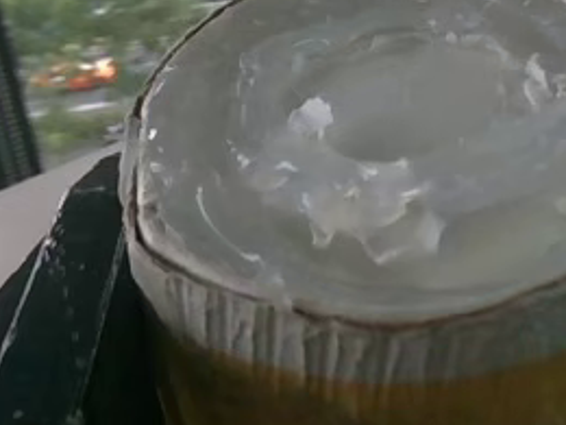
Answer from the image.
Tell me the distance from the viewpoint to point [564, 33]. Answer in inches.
Estimated at 3 in.

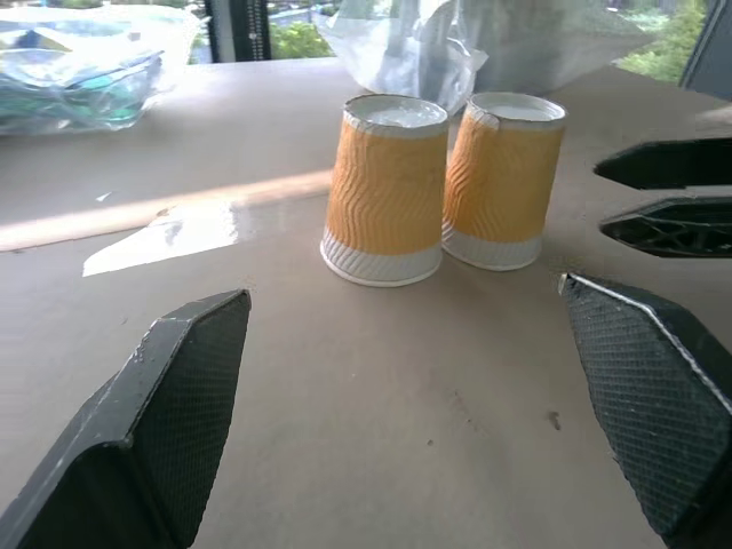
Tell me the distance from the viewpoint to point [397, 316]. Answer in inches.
Estimated at 9 in.

